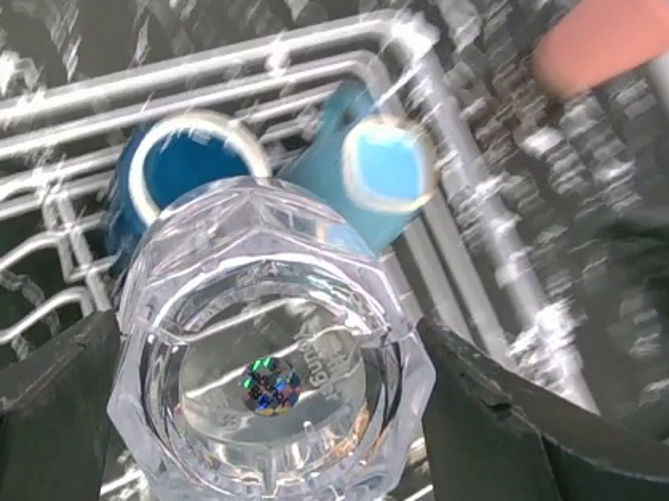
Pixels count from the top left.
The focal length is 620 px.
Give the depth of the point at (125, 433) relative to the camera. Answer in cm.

12.0 centimeters

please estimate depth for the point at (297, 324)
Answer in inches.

5.0 inches

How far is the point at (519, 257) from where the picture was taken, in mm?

510 millimeters

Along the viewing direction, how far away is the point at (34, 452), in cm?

8.4 centimeters

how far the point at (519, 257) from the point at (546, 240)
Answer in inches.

1.3 inches

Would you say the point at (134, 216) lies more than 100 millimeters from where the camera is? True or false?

true

